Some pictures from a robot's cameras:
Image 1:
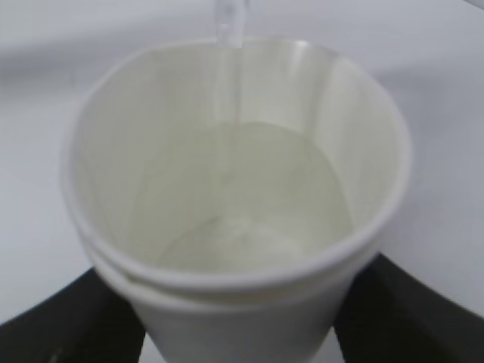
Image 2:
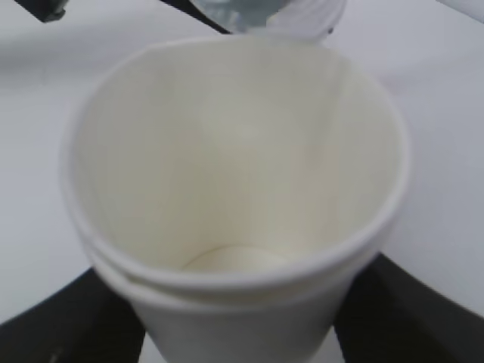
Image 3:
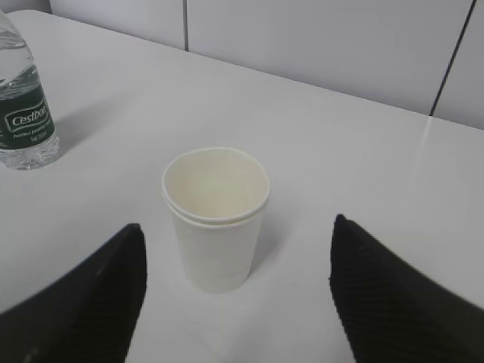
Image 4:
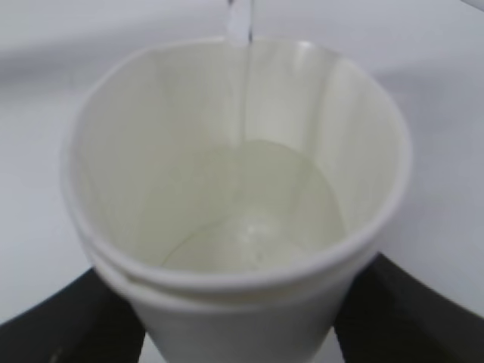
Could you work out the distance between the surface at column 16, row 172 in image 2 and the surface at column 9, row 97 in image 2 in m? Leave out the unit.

0.101

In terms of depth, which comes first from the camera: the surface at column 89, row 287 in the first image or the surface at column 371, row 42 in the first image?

surface at column 89, row 287 in the first image

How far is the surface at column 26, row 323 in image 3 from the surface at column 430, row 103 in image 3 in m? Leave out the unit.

0.635

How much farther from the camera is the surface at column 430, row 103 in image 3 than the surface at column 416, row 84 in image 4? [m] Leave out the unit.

0.252

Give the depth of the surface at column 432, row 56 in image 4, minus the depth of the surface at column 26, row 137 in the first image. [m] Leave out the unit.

0.072

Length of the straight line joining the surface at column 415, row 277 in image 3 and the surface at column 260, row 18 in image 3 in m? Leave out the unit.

0.631

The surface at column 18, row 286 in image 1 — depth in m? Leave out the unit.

0.208

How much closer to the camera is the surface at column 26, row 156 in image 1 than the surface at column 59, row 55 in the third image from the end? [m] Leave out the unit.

0.092

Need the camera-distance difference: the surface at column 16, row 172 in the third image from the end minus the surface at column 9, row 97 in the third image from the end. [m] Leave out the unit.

-0.064

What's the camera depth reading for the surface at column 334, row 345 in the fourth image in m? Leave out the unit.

0.182

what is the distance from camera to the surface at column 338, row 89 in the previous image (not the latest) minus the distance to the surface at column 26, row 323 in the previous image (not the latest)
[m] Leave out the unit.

0.573

